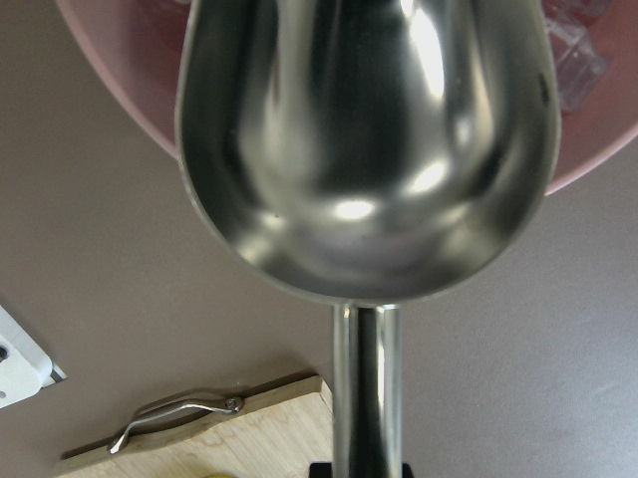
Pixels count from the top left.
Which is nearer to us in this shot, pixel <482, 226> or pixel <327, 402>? pixel <482, 226>
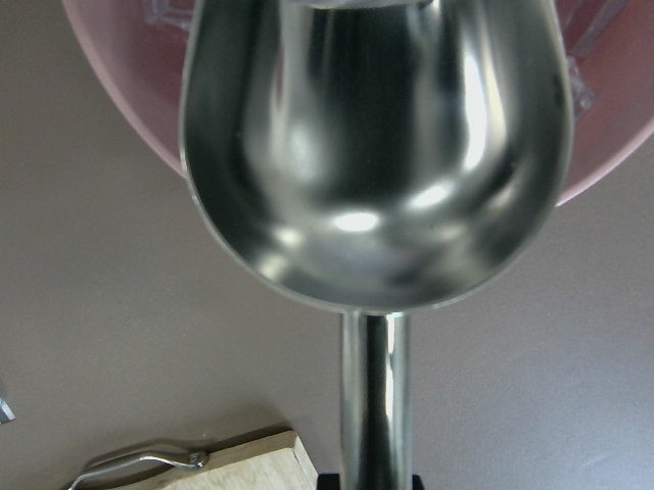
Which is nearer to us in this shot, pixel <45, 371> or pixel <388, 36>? pixel <388, 36>
